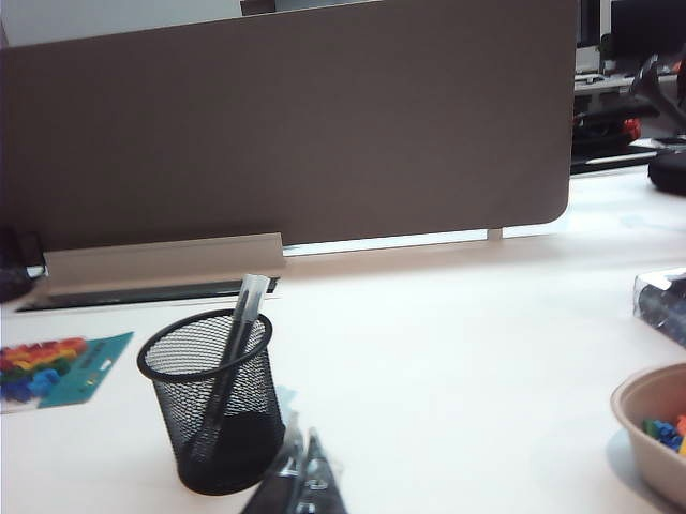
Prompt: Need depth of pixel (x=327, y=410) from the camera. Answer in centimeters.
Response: 40.5 centimeters.

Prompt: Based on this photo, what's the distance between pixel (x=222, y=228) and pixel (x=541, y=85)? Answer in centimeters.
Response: 49.7 centimeters.

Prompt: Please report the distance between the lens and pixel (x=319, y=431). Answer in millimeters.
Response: 383 millimeters.

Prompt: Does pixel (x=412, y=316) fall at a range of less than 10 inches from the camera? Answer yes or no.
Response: No.

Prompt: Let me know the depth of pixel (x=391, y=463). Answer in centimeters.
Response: 34.4 centimeters.

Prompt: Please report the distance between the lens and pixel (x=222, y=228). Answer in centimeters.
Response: 74.9 centimeters.

